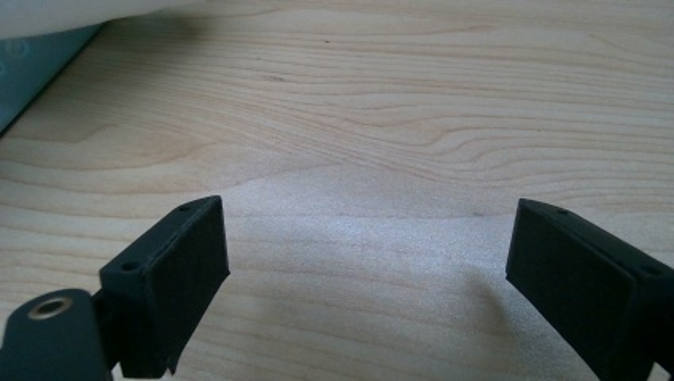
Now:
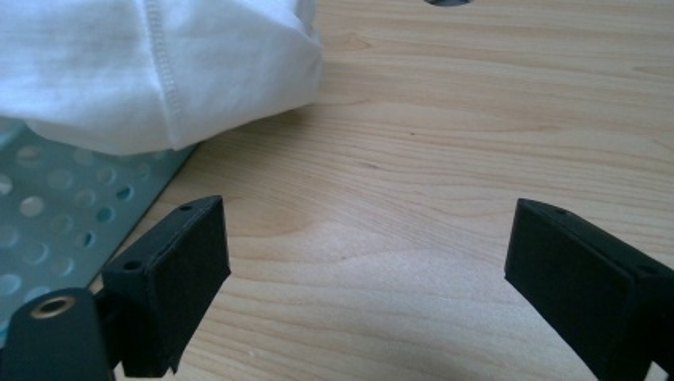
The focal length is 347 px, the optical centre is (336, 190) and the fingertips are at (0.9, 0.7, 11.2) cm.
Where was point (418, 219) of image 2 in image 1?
[329, 133]
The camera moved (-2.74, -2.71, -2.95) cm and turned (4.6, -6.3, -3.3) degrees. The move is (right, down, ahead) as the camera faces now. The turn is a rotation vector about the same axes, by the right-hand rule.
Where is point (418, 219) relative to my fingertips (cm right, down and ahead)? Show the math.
Match in image 1: (329, 133)
Lens distortion: small
Without the rotation = (329, 133) rotated by (-4.6, 6.3, 3.3) degrees = (370, 162)
Parallax in y = 162 - 219 = -57 px
Pixels from centre = 162 - 190 = -28 px
Depth = (focal length * move down - pixels from centre * move ahead) / parallax = (347 * (-2.71) - (-28) * (-2.95)) / (-57) = (-940.37 - 82.6) / (-57) = -1022.97 / (-57) = 17.9 cm
Right of the camera = (x - centre x) * depth / focal length = (418 - 336) * 17.9 / 347 = 4.2 cm
Down from the camera = (y - centre y) * depth / focal length = (219 - 190) * 17.9 / 347 = 1.5 cm
Offset = (right, down, depth) - fingertips = (4.2, 1.5, 17.9) - (0.9, 0.7, 11.2) = (3.3, 0.8, 6.7) cm
Between the fingers? no
